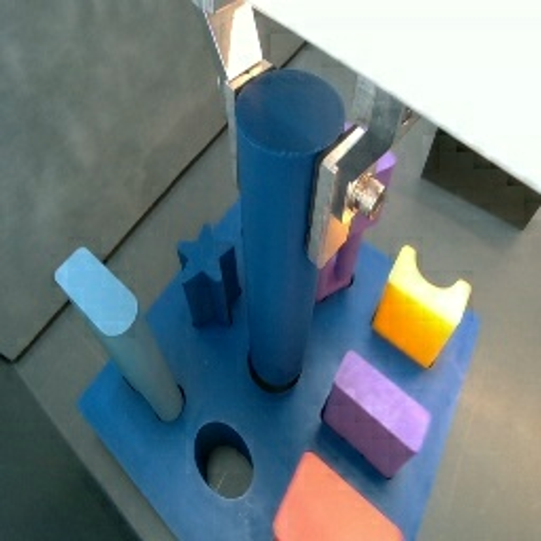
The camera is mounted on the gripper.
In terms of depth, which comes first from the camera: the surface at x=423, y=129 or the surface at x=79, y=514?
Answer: the surface at x=79, y=514
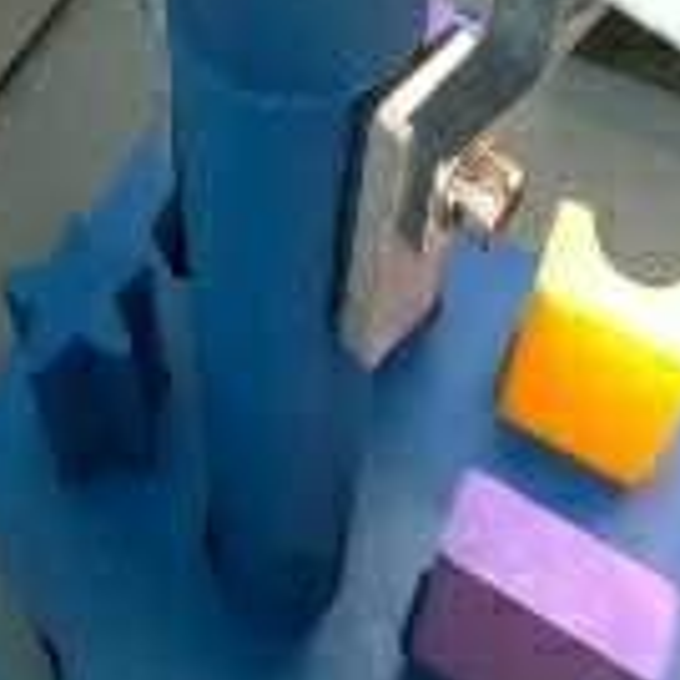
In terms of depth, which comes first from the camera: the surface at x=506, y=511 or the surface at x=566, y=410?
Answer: the surface at x=506, y=511
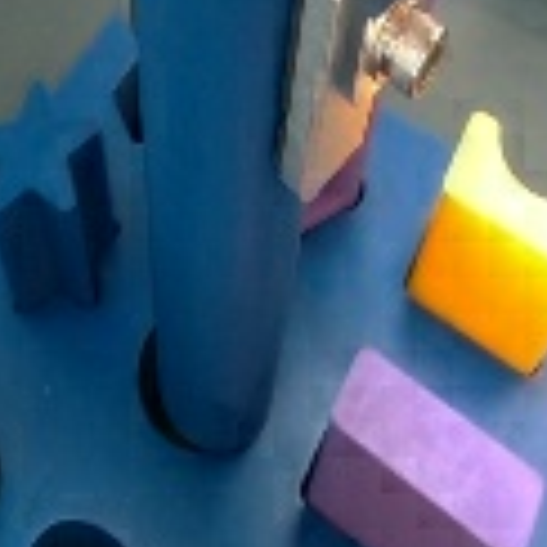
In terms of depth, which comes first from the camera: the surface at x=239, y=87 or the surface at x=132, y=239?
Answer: the surface at x=239, y=87
